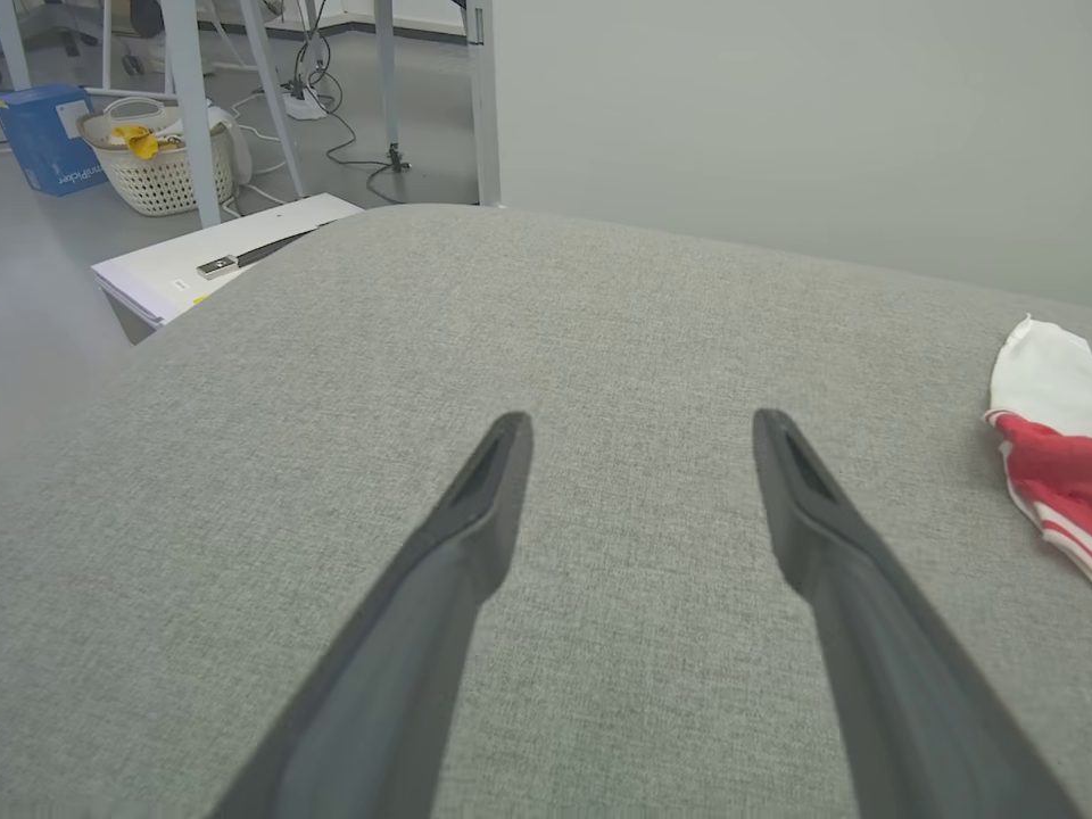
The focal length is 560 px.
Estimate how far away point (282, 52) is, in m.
1.794
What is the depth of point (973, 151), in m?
0.495
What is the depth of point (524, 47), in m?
0.542
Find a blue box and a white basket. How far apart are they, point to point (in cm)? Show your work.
Blue box: pixel (36, 112), depth ~ 93.1 cm
White basket: pixel (148, 180), depth ~ 93.3 cm
Difference in the image plane ~ 26.3 cm
Depth difference = 93.3 - 93.1 = 0.2 cm
Distance = sqrt(difference in the image plane**2 + depth difference**2) = sqrt(26.3**2 + 0.2**2) = 26.3 cm
